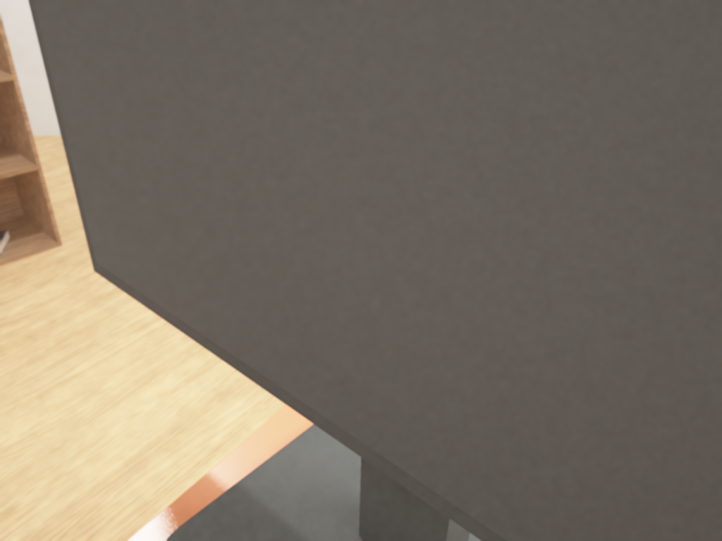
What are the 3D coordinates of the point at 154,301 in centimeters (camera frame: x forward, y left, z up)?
(38.7, 13.2, -2.0)

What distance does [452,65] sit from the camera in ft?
0.591

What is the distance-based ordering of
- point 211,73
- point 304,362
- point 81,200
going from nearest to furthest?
point 211,73 → point 304,362 → point 81,200

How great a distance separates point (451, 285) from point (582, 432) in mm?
65

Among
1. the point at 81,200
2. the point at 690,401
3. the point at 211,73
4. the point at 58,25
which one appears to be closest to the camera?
the point at 690,401

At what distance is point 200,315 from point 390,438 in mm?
141

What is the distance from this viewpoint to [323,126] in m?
0.226

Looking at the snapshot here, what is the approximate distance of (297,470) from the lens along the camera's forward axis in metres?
0.386

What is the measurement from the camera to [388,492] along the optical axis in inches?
12.18

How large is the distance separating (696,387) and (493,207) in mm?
76

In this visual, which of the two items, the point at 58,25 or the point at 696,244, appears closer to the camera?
the point at 696,244

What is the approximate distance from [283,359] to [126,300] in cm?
157.8

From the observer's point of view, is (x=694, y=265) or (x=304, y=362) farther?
(x=304, y=362)

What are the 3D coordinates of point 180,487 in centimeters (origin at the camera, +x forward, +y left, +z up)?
(119.8, 35.7, -42.8)

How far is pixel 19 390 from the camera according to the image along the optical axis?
1.423m

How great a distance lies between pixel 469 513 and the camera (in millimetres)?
256

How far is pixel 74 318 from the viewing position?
5.481 feet

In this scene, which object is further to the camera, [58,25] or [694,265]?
[58,25]

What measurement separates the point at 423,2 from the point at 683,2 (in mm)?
71

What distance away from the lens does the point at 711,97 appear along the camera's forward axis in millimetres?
139

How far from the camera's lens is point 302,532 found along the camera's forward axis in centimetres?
34.8

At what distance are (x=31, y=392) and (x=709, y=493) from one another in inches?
60.32

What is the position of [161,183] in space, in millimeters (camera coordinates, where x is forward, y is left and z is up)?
(323, 106, 46)
